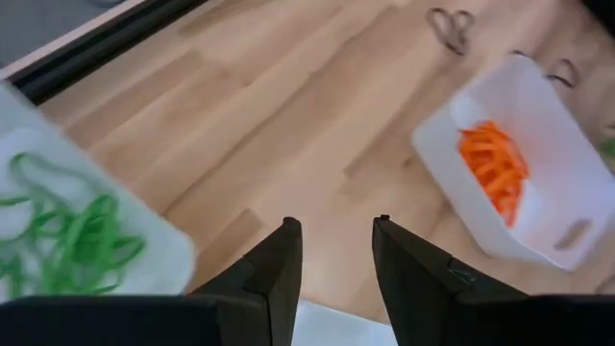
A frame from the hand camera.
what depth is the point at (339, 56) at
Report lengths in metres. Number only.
0.359
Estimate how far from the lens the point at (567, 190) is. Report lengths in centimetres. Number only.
36.4
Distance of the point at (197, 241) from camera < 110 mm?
No
